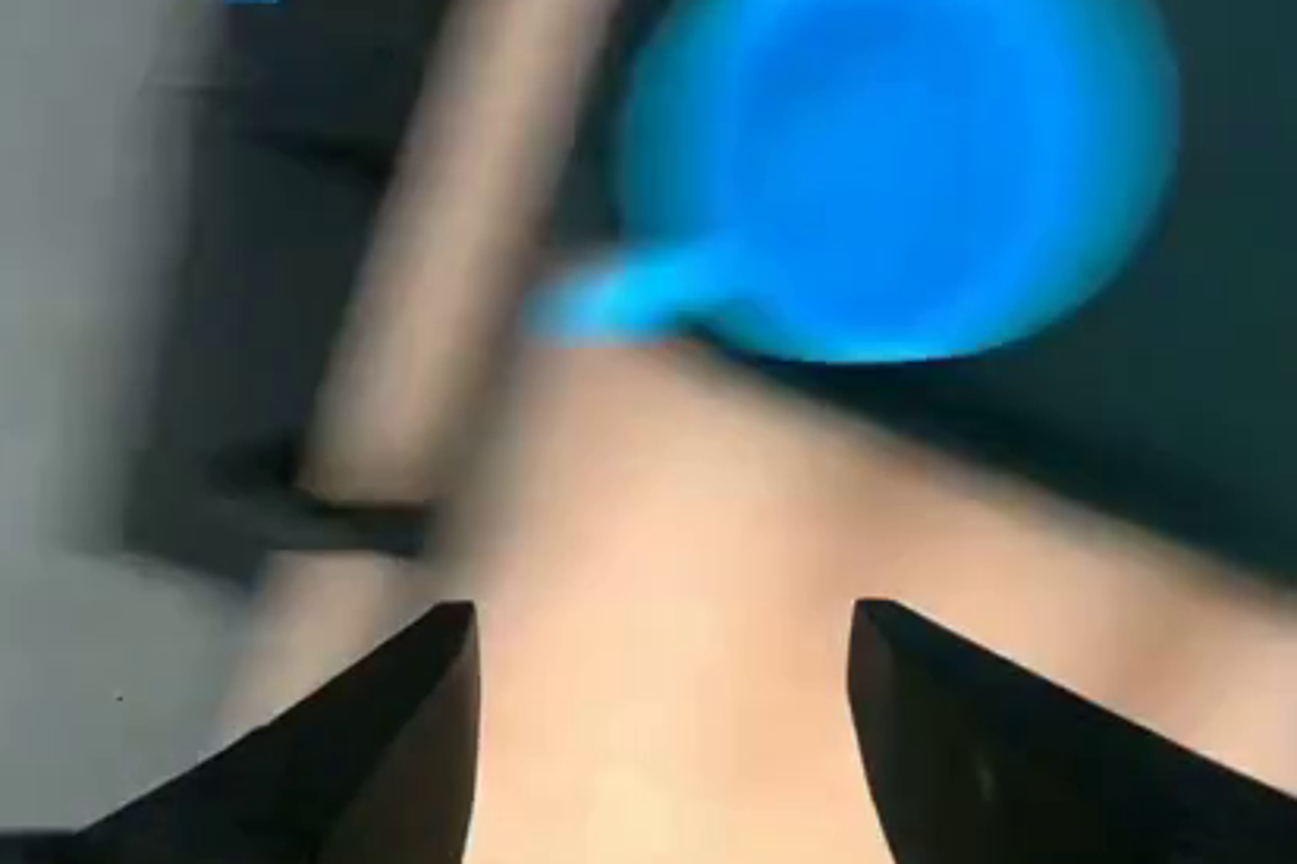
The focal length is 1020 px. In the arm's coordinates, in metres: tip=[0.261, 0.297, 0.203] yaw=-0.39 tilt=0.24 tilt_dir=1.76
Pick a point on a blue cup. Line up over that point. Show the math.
Blue cup: pixel (899, 130)
Where the gripper would land: (705, 436)
Error right in the picture ≈ 0.039 m
Error up in the picture ≈ 0.073 m
Picture right, in the arm's axes = (cos(yaw), sin(yaw)) = (cos(-0.39), sin(-0.39)) = (0.925, -0.380)
Picture up, in the arm's axes = (-sin(yaw), cos(yaw)) = (0.380, 0.925)
Move = error right * picture right + error up * picture up = 0.039 * (0.925, -0.380) + 0.073 * (0.380, 0.925) = (0.064, 0.053) m
Goal = tip + move = (0.261, 0.297) + (0.064, 0.053) = (0.325, 0.350) m
Length of the move = sqrt(0.064^2 + 0.053^2) = 0.083 m
Lined up before moving (within 0.02 m)? 0.083 >= 0.02, so no
